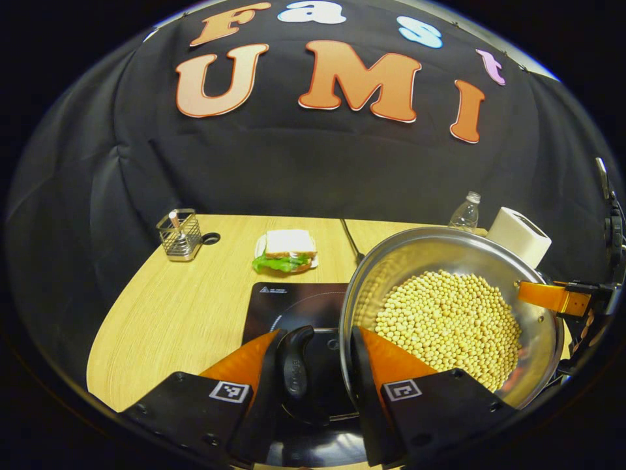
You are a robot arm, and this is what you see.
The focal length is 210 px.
* **point (x=385, y=381) depth from viewpoint (millimetres):** 65
* **the sandwich @ (x=285, y=250) depth from viewpoint (millimetres):** 418
* **the wooden table @ (x=189, y=313) depth from viewpoint (millimetres):** 289
